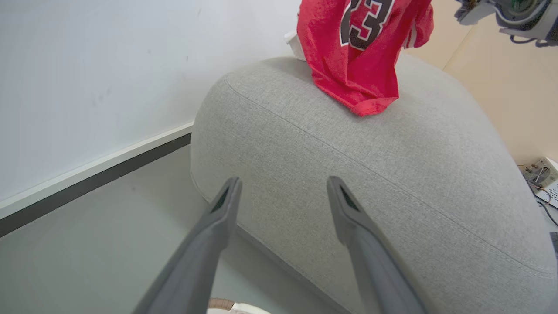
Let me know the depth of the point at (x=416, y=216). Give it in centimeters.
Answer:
About 23.8 cm from the camera.
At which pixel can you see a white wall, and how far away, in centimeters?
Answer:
(x=108, y=65), 36.9 cm
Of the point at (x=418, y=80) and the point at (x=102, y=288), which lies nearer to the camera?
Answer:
The point at (x=102, y=288) is closer.
